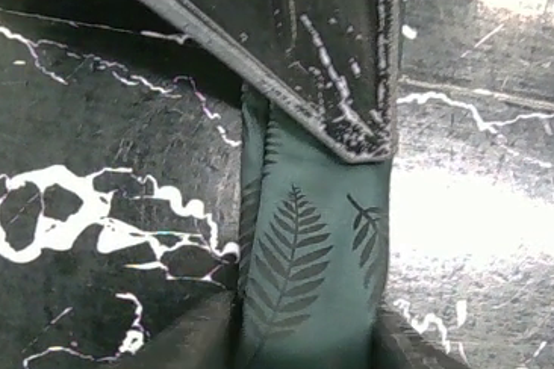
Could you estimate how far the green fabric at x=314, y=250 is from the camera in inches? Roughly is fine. 5
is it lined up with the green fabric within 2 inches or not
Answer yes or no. Yes
